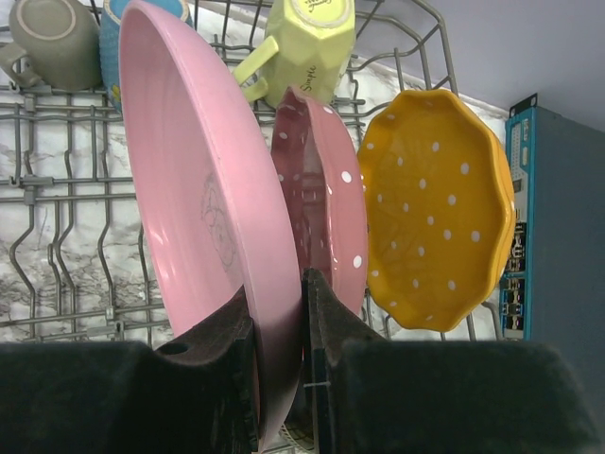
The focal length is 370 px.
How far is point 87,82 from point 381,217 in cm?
29.8

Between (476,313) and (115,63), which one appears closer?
(115,63)

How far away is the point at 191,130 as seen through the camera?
0.197 m

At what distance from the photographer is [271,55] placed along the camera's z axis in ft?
1.009

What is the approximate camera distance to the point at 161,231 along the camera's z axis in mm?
252

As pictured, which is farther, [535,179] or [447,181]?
[535,179]

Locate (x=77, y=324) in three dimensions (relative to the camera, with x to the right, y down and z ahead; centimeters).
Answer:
(-19.3, 8.1, 31.0)

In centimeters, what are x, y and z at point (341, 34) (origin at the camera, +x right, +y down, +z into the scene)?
(2.9, -15.5, 29.2)

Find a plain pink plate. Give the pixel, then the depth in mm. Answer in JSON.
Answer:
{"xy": [199, 189], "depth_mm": 210}

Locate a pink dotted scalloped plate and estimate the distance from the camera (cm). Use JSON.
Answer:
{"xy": [331, 199], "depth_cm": 18.5}

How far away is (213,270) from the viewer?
21.9 centimetres

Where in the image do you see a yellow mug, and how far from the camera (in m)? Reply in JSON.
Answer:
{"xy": [307, 43], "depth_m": 0.290}

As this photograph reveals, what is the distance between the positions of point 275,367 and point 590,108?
0.563 meters

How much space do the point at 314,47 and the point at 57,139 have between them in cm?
24.0

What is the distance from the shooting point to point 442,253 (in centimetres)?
28.9

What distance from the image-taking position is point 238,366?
6.8cm

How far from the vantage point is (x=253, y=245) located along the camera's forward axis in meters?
0.094

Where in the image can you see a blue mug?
[114, 39]

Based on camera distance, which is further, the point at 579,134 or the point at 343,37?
the point at 579,134

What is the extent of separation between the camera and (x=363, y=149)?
14.49 inches

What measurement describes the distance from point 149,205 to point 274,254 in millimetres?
179

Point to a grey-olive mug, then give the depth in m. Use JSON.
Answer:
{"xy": [52, 43], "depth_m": 0.283}
